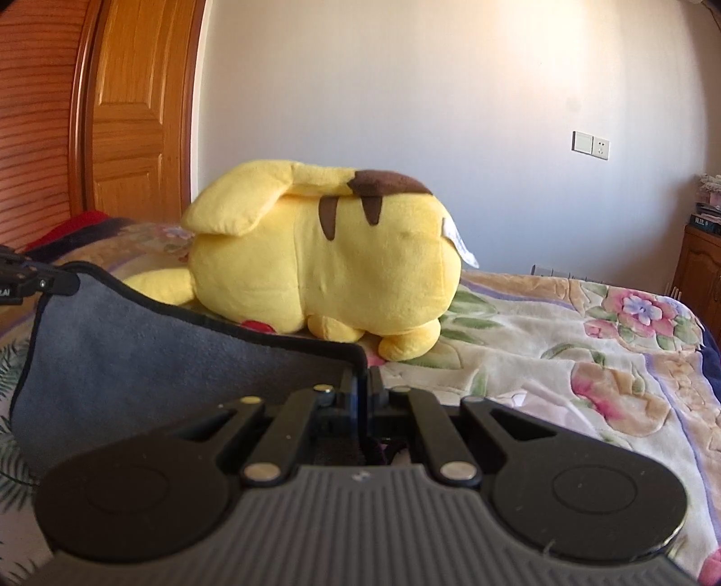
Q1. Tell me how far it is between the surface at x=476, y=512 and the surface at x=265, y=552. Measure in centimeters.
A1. Somewhere around 3.4 centimeters.

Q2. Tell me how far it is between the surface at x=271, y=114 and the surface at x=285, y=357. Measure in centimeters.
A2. Somewhere around 156.2 centimeters.

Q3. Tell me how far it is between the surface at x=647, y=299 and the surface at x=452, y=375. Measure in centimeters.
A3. Somewhere around 53.3 centimeters.

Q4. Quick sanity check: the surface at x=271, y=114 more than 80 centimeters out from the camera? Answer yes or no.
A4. yes

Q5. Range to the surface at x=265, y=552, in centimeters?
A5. It's 3.6 centimeters away.

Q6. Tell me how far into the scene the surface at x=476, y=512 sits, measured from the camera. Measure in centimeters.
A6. Depth: 4.4 centimeters.

